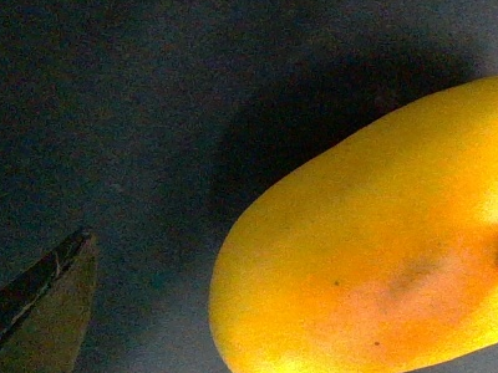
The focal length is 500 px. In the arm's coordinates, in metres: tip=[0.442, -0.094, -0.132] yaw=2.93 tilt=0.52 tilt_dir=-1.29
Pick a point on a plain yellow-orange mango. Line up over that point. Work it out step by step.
Plain yellow-orange mango: at (356, 275)
Where the gripper would land: (301, 244)
Offset right in the image ≈ 0.012 m
Offset up in the image ≈ -0.006 m
Image right, in the arm's axes = (cos(yaw), sin(yaw)) = (cos(2.93), sin(2.93)) = (-0.978, 0.210)
Image up, in the arm's axes = (-sin(yaw), cos(yaw)) = (-0.210, -0.978)
Move = offset right × image right + offset up × image up = 0.012 × (-0.978, 0.210) + (-0.006) × (-0.210, -0.978) = (-0.010, 0.008) m
Target = tip + move = (0.442, -0.094) + (-0.010, 0.008) = (0.432, -0.086) m
Distance to move = √((-0.010)² + 0.008²) = 0.013 m
Already lined up (within 0.02 m)? 0.013 < 0.02, so yes
